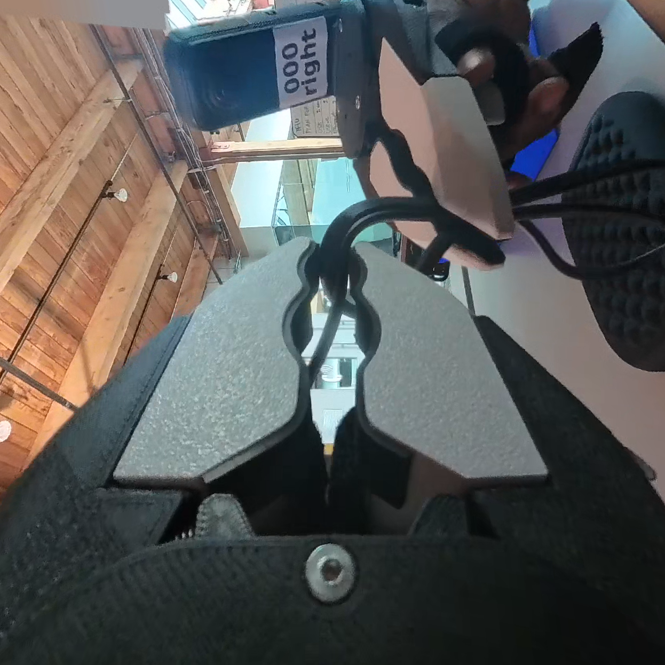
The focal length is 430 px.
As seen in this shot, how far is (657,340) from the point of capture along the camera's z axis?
0.828 feet

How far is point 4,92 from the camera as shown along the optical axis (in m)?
2.814

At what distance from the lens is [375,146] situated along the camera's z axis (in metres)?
0.186

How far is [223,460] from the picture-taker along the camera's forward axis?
0.226ft

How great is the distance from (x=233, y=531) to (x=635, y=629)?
0.046 metres

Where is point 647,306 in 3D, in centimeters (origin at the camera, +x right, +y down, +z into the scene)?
(18.6, -1.7, 25.3)

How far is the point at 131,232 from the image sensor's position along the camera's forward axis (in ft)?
14.562

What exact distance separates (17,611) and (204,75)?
0.192 metres

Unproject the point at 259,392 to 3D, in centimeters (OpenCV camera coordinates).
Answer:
(-1.3, 1.0, 7.8)

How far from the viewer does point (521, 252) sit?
533 millimetres

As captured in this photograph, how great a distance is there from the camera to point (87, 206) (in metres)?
3.729

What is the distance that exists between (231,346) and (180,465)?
1.02 inches

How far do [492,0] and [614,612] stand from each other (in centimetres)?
22.5

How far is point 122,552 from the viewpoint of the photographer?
0.195 ft

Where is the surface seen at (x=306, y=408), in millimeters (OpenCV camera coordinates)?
(-4, 12, 76)

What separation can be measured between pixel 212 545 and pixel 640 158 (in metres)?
0.301

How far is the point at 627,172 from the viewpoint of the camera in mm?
246
